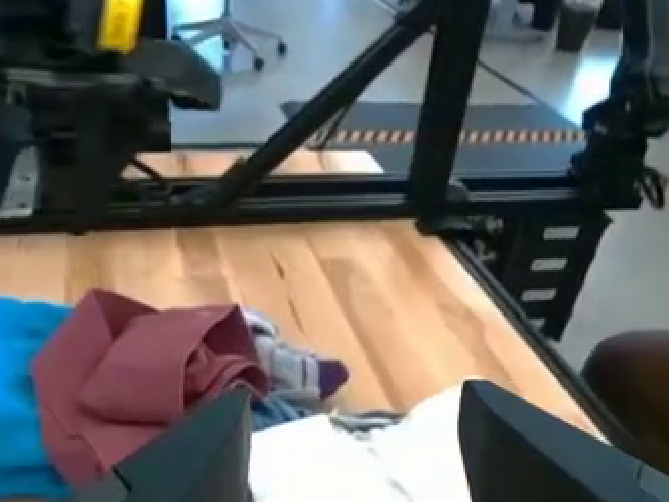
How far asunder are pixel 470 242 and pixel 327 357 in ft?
0.95

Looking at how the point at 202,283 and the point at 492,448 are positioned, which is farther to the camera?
the point at 202,283

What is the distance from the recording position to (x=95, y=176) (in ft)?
1.11

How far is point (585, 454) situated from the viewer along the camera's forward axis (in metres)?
0.08

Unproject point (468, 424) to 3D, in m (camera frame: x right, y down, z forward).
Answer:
(0.022, 0.029, 0.108)

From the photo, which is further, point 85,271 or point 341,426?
point 85,271

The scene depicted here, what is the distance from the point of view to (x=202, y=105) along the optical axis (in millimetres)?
343

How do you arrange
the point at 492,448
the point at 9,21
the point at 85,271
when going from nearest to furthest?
1. the point at 492,448
2. the point at 9,21
3. the point at 85,271

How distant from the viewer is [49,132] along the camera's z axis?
350mm

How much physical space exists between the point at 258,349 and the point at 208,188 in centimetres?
27.2

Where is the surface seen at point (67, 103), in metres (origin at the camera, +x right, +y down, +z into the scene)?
(-0.135, -0.074, 0.328)

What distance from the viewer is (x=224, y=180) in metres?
0.66

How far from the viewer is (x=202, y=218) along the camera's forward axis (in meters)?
0.65

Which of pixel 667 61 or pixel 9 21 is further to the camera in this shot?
pixel 667 61

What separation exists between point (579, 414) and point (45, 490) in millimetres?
364

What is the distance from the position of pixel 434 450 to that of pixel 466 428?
0.900 ft

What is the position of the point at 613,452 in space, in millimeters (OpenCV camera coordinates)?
(33, 24, 77)

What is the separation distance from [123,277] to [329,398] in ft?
0.72

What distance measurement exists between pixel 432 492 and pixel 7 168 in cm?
29.9

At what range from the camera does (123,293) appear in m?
0.54

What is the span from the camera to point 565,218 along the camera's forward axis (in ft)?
2.48

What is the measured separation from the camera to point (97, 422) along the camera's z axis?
1.077 ft

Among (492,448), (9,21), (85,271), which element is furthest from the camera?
(85,271)
